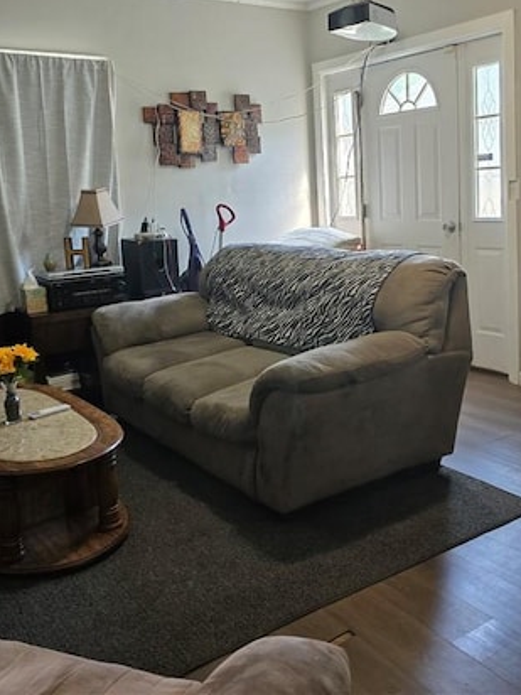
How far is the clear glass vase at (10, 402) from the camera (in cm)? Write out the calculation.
Edge pixels: (10, 380), (13, 423)
True size ≈ 16.6 cm
Size in the image = √((13 - 10)² + (423 - 380)²) = 43 px
Focal length ≈ 720 px
Distance from the camera = focal length × true size / size in the image = 720 × 16.6 / 43 = 278.0 cm
